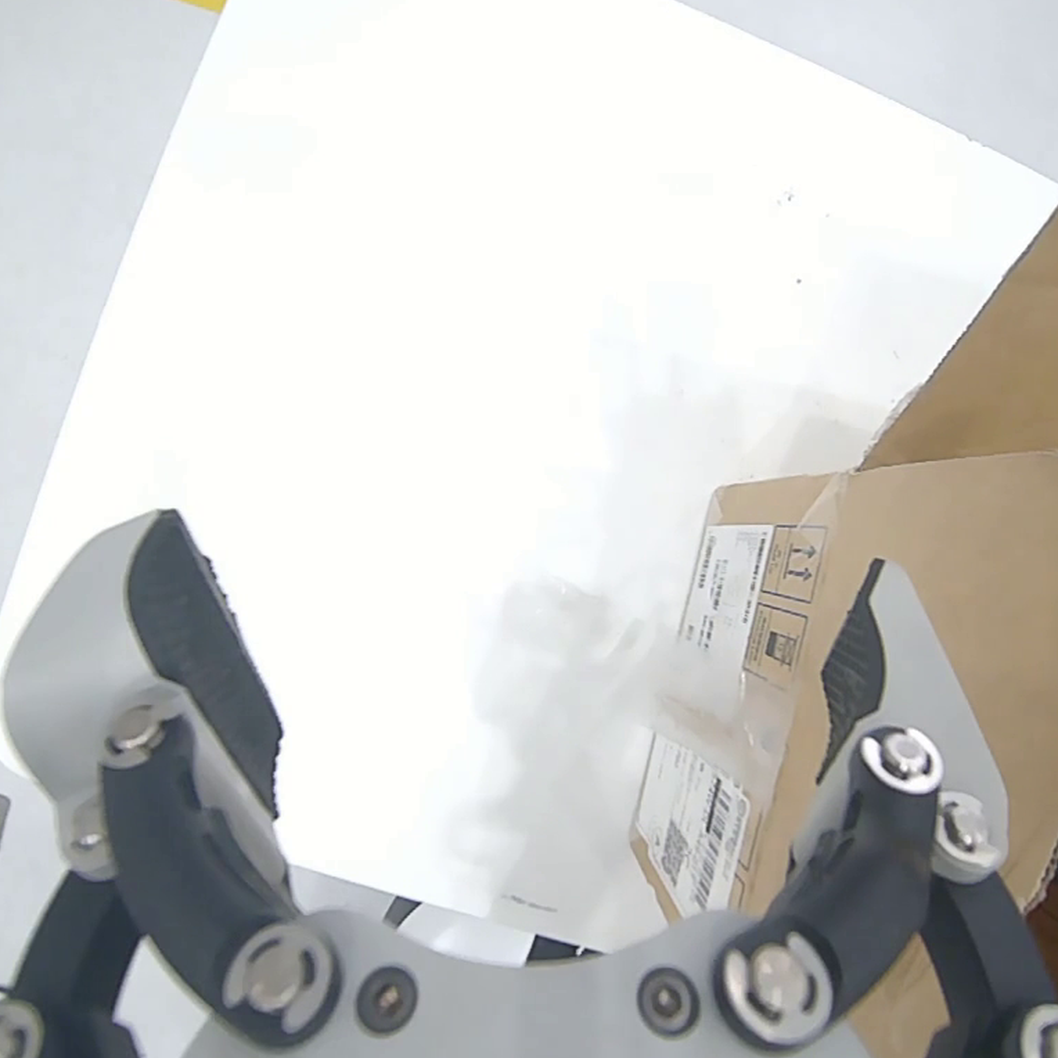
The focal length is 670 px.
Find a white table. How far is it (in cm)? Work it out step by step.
Position in the image: (392, 283)
Opposite edges: (312, 869), (682, 7)
Apparent span = √((682 - 312)² + (869 - 7)²) = 938 px
Real span ≈ 59.7 cm
Distance = focal length · real span / apparent span = 670 · 59.7 / 938 = 42.6 cm
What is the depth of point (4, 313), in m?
0.96
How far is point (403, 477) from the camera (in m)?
0.41
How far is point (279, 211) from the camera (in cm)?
39.4
